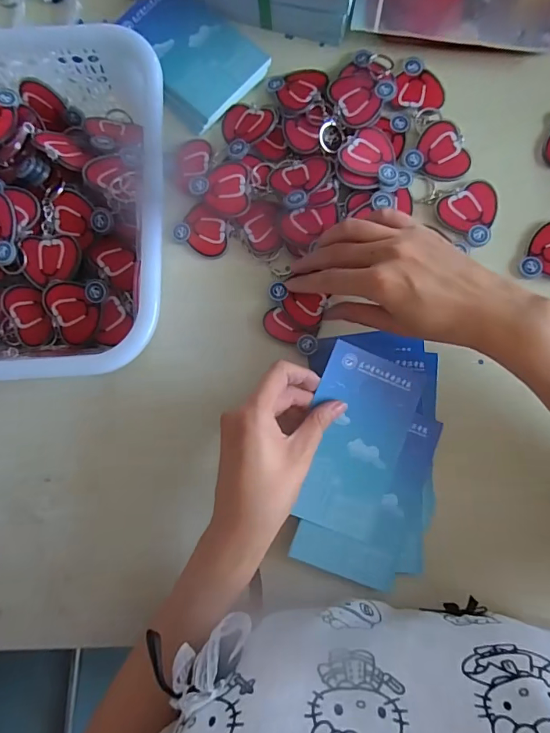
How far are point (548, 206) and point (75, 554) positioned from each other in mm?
488

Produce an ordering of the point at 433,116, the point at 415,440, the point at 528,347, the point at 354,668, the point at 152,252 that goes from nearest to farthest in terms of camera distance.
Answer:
the point at 354,668 → the point at 528,347 → the point at 152,252 → the point at 415,440 → the point at 433,116

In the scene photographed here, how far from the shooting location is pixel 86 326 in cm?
35.1

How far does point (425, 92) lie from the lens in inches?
15.27

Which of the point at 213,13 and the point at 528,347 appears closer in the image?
the point at 528,347

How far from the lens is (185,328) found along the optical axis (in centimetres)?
37.7

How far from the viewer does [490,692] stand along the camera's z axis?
0.680 ft

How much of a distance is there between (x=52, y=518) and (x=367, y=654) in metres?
0.27

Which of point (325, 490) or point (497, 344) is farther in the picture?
point (325, 490)

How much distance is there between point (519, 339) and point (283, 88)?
30.1 centimetres

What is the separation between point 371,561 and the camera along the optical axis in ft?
1.08

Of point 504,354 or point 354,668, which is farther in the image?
point 504,354

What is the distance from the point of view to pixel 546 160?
0.37 m

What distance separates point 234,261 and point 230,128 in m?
0.12

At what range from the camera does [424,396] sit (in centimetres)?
34.4

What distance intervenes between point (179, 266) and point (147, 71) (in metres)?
0.14

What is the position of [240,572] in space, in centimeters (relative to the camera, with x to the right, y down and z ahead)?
(-2.1, 12.6, 26.8)

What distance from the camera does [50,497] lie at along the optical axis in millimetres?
362

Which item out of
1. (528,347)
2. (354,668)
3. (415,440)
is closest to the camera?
(354,668)

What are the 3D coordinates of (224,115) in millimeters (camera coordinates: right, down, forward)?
(-46, -228, 397)

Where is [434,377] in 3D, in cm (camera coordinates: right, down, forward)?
(12.6, 0.9, 34.6)

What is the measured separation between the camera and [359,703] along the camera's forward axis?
0.689ft

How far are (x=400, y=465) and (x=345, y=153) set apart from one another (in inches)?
10.26
